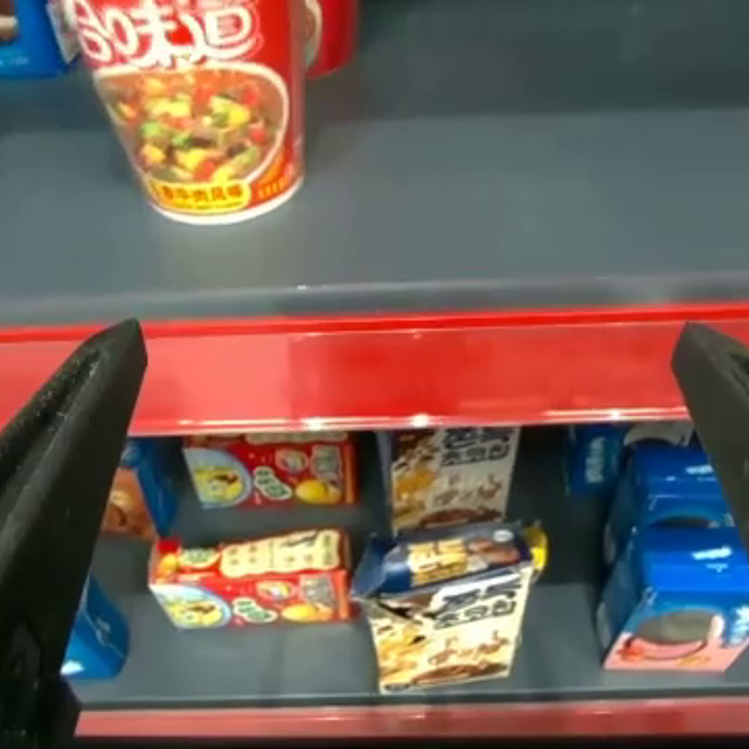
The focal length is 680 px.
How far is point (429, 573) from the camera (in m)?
0.419
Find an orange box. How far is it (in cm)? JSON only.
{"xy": [265, 581], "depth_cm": 49.4}
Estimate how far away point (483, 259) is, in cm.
22.5
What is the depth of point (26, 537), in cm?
8.1
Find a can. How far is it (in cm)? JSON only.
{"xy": [196, 61], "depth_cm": 20.4}
